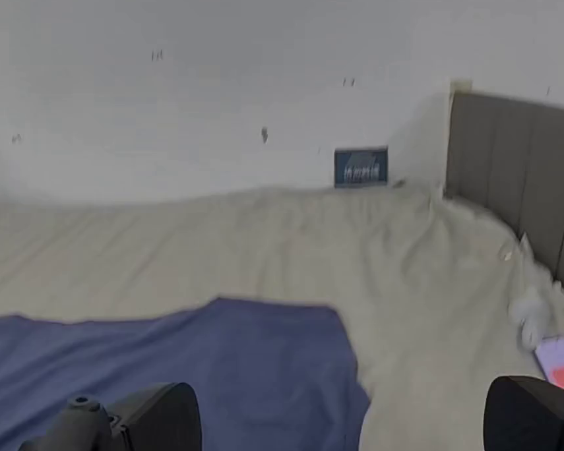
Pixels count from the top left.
Ranking the surface at <118, 434> and the surface at <198, 71> by depth, the farther comes out as the surface at <198, 71>.
From the lens, the surface at <553, 161> is about 51 centimeters away.
In camera coordinates, the surface at <365, 24> has a depth of 102 centimeters.
Of the surface at <206, 411> and the surface at <289, 178>, the camera is closer to the surface at <206, 411>.
The distance from the camera to the surface at <506, 308> is 49 centimeters.
A string stretched from the surface at <289, 178> to the surface at <553, 161> would measure 83 centimeters.
